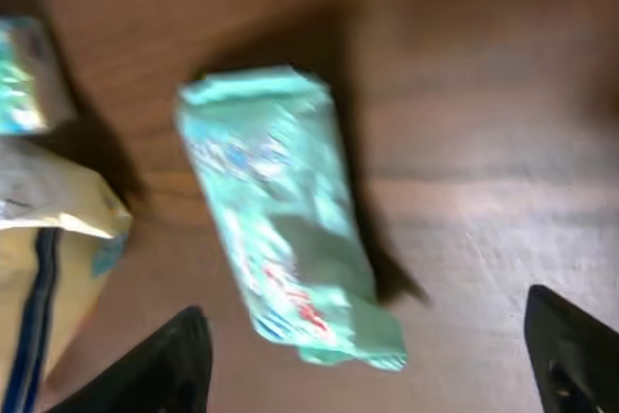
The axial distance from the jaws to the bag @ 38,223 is 0.099m.
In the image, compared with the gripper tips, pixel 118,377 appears lower.
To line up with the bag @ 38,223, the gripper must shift left.
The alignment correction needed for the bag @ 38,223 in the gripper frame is 0.146m left and 0.034m down.
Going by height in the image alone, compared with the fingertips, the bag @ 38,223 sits higher.
